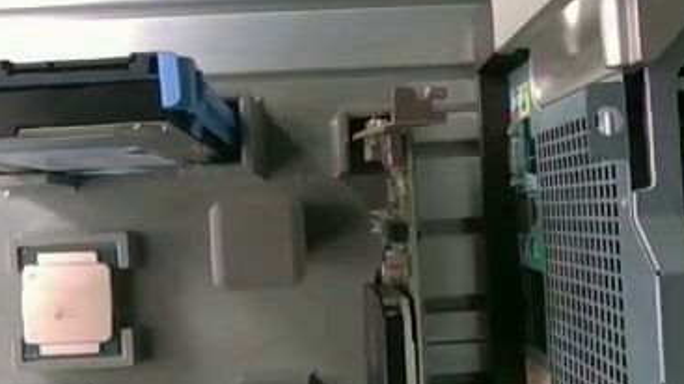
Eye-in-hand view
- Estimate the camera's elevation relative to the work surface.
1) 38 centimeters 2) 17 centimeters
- 1
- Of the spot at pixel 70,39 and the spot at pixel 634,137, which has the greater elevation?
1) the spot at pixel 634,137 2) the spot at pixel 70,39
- 1
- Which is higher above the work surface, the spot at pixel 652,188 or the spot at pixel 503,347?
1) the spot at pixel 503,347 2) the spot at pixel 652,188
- 2
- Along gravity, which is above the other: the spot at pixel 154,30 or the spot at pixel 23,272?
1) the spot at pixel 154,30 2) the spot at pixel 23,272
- 2
